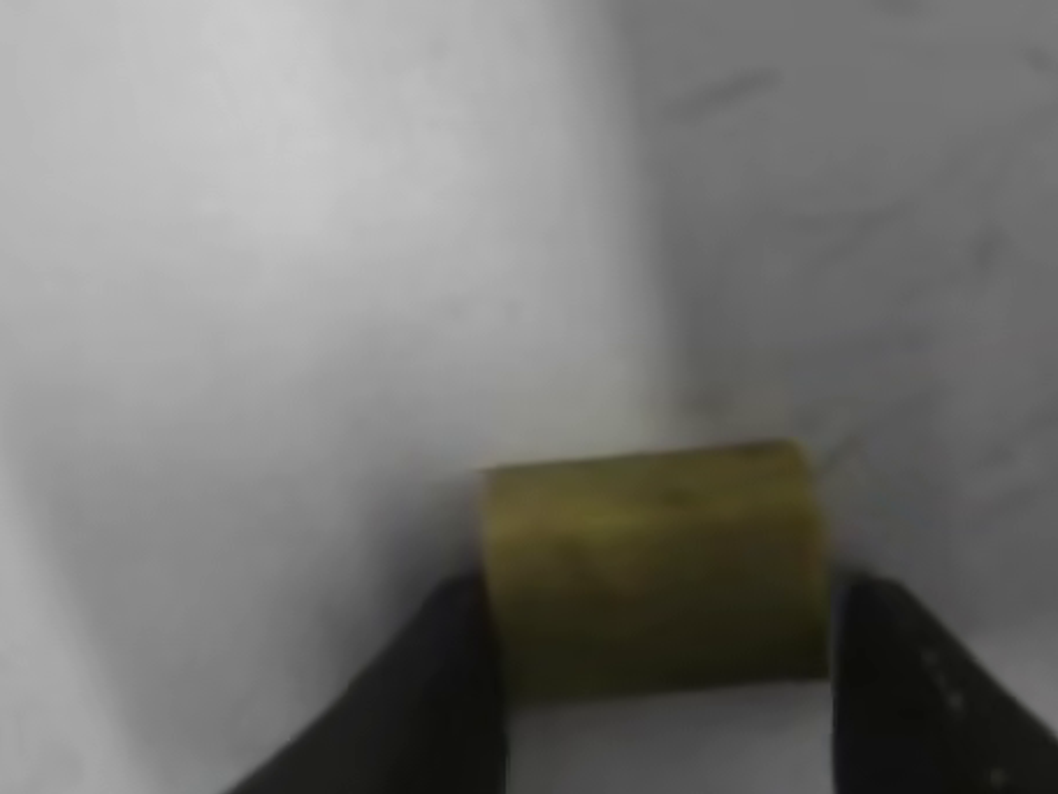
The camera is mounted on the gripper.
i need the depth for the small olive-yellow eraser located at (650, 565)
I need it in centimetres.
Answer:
10.9 cm
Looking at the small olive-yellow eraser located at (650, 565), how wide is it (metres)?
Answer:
0.023 m
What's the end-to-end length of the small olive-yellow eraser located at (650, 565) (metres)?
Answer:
0.033 m
